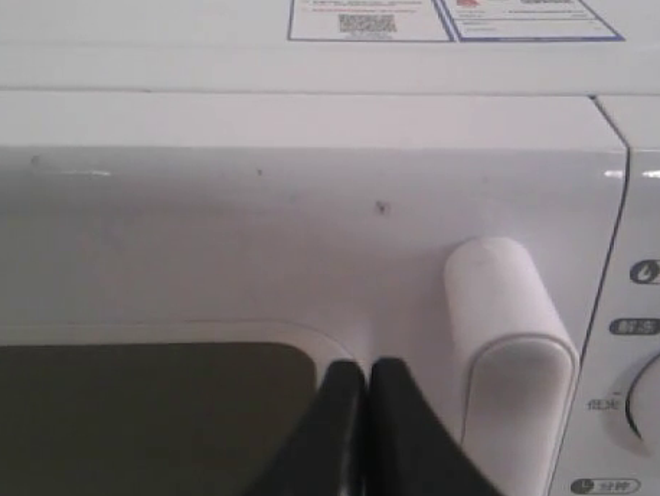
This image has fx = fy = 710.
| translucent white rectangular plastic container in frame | False |
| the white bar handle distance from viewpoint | 12.6 cm |
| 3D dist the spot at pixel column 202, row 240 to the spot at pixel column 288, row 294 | 2.3 cm |
